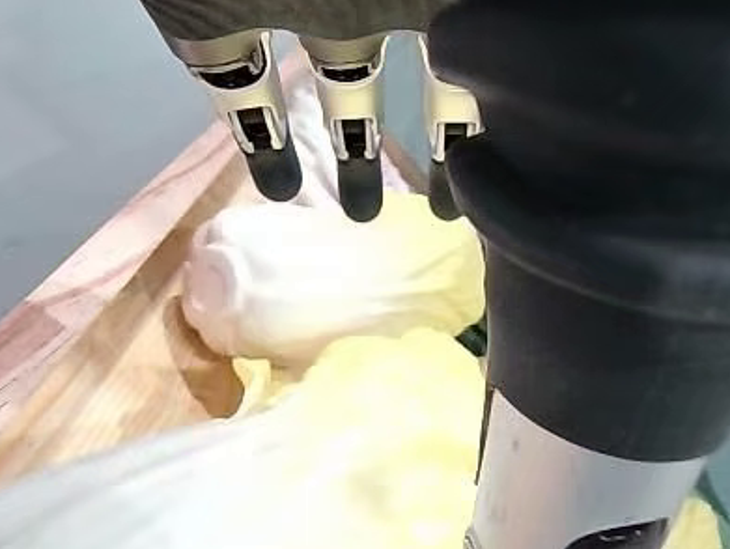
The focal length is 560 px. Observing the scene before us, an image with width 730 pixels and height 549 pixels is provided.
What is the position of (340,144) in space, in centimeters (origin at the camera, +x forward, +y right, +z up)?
(19.9, -0.7, 4.3)

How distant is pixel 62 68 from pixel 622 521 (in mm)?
589

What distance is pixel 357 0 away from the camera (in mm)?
87

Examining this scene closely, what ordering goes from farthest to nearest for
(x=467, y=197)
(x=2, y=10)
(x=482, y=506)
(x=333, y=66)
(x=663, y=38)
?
(x=2, y=10) → (x=333, y=66) → (x=482, y=506) → (x=467, y=197) → (x=663, y=38)

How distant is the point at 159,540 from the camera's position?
132 mm

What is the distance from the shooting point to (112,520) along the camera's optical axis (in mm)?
132

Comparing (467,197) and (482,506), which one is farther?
(482,506)

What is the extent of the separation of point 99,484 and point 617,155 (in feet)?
0.422

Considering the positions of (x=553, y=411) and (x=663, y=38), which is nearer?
(x=663, y=38)

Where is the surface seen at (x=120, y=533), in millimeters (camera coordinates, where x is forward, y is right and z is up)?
(130, -57, -60)

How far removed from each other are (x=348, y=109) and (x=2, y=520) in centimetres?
13.6

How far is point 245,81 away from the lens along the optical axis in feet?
0.507

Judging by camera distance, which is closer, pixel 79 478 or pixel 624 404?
pixel 624 404

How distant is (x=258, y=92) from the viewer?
161 millimetres

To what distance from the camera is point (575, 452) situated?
0.067 m

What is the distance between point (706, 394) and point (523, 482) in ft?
0.094

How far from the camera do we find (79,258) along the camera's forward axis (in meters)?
0.242

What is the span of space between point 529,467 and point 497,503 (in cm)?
1.1

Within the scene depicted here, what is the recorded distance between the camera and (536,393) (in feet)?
0.223

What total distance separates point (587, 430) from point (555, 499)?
1.4 cm

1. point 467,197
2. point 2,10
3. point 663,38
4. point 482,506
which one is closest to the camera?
point 663,38

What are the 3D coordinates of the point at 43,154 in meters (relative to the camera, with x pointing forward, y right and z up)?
(0.555, -0.284, 0.104)

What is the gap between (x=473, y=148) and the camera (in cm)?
6.6
